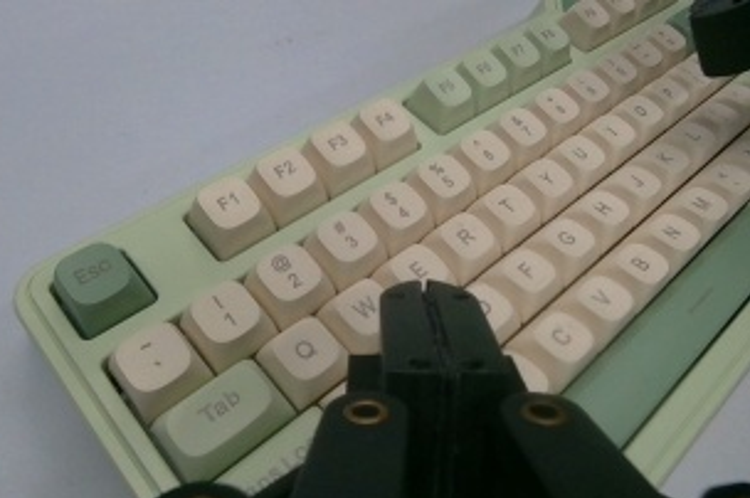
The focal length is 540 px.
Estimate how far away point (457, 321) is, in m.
0.082
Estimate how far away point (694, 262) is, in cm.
15.8
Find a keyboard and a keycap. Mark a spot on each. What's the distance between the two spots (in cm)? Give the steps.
Keyboard: at (635, 193), depth: about 16.1 cm
Keycap: at (104, 292), depth: about 12.2 cm
Difference across the image: about 14.4 cm
Depth difference = 16.1 - 12.2 = 3.9 cm
Straight-line distance = sqrt(difference across the image^2 + depth difference^2) = sqrt(14.4^2 + 3.9^2) = 14.9 cm
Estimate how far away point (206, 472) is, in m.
0.110
